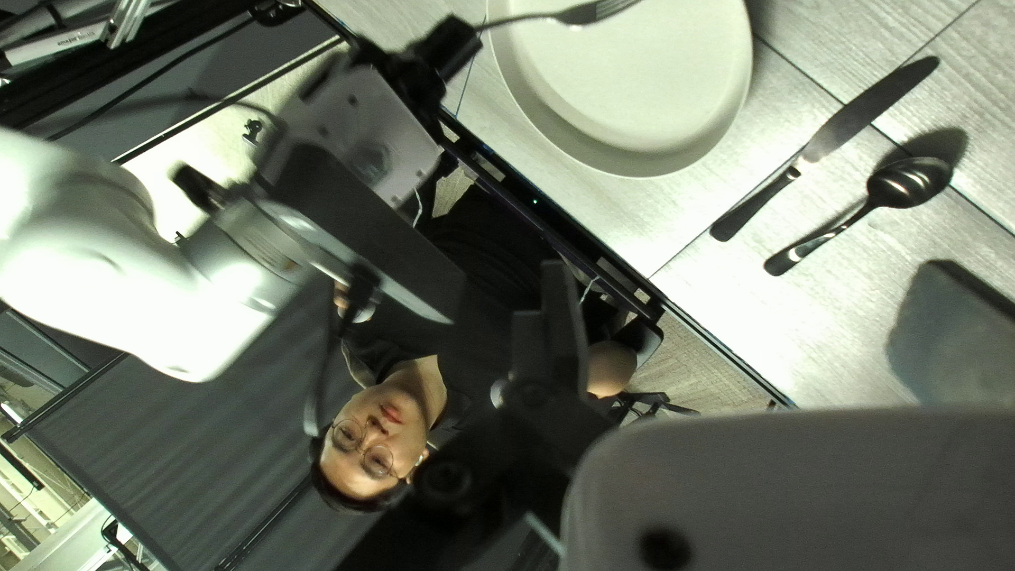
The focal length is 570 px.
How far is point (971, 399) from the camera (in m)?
0.126
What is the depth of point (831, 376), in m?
0.600
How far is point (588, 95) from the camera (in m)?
0.550
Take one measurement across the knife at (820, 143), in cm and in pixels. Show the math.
Real size ≈ 22.8 cm
Edge pixels: (711, 234), (926, 57)
Apparent size = √((926 - 711)² + (234 - 57)²) = 278 px
